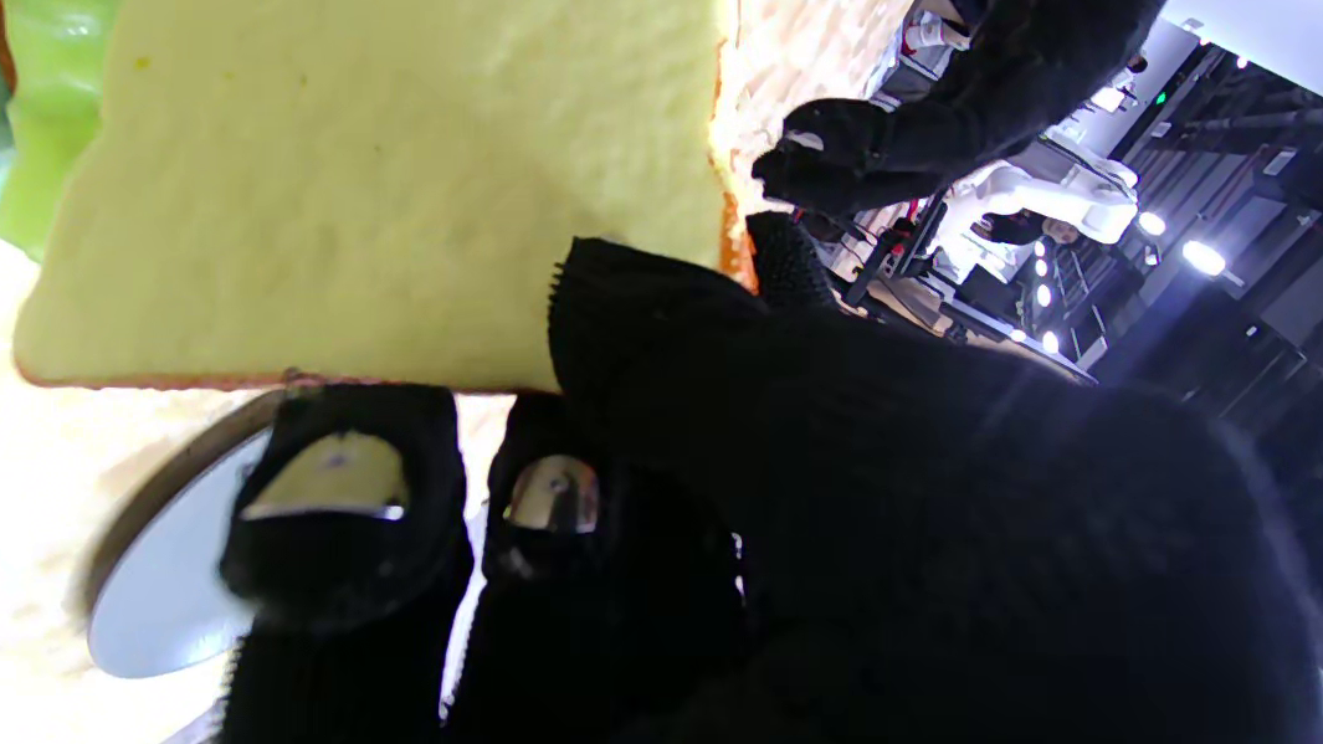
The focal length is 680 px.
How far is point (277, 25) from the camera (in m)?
0.102
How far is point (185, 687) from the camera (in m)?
0.403
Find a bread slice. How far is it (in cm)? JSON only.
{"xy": [416, 39], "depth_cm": 10.2}
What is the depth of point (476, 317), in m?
0.092
